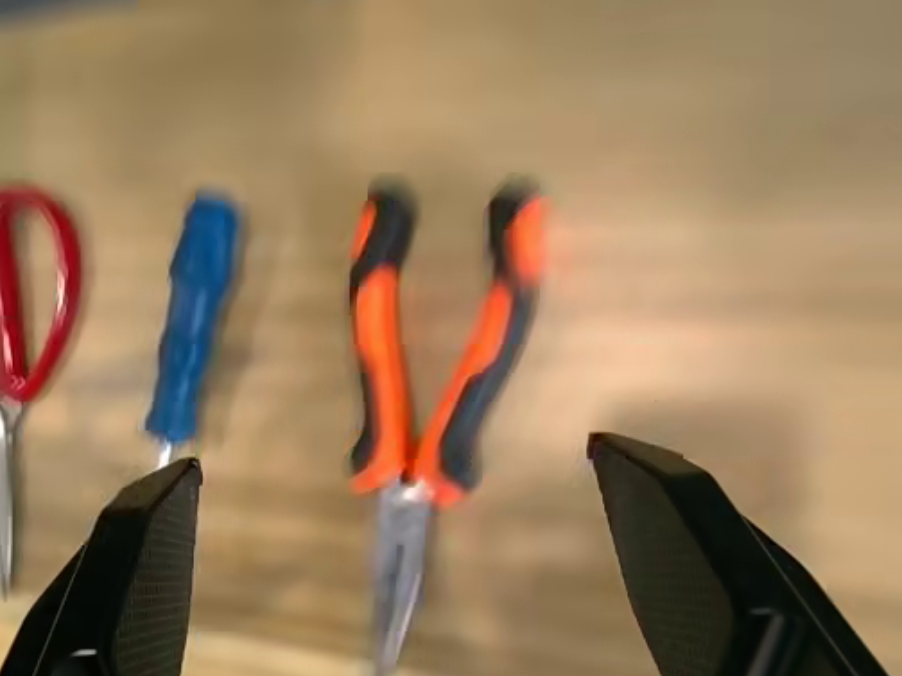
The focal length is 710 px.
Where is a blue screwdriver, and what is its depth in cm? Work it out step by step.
Location: (201, 268)
Endpoints: (161, 443), (219, 195)
Size in the image = sqrt((219 - 161)**2 + (443 - 195)**2) = 255 px
Actual size ~ 8.3 cm
Distance from the camera = focal length * actual size / size in the image = 710 * 8.3 / 255 = 23.1 cm
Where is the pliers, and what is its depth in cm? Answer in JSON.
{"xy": [429, 474], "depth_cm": 20.5}
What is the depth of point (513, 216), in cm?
19.1
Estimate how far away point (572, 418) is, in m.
0.200
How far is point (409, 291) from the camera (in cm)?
21.5
